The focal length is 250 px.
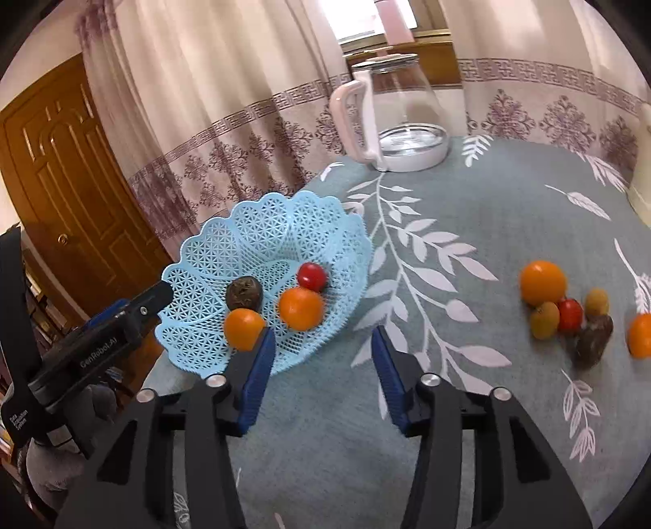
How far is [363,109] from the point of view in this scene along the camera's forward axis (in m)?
0.315

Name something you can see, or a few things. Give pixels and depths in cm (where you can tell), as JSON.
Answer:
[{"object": "door", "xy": [77, 187]}, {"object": "grey leaf-patterned tablecloth", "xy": [447, 228], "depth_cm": 24.4}, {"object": "red tomato", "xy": [311, 276], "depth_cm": 22.6}, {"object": "dark brown wrinkled fruit", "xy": [243, 294], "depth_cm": 22.7}, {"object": "yellow-green fruit", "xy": [544, 320]}, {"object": "pink handle", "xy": [344, 123], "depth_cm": 31.1}]

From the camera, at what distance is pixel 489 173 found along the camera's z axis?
0.941 feet

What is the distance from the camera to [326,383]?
17.4 centimetres

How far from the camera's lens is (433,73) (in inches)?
15.30

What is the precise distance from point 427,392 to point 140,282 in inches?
72.42

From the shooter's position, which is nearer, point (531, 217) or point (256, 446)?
point (256, 446)

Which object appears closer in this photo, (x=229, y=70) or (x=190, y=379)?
(x=190, y=379)

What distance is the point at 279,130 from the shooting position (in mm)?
650

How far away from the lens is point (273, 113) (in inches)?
24.14

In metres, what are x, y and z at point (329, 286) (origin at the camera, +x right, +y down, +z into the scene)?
(0.006, 0.017, 0.235)

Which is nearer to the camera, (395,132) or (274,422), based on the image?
(274,422)

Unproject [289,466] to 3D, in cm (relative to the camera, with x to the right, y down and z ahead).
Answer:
(-2.3, 13.6, 13.1)

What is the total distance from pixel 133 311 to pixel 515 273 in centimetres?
29.6

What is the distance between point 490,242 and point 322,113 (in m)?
0.502

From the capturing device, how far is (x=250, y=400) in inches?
2.92

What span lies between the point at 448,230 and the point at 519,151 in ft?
0.893

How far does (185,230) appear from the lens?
1283 mm
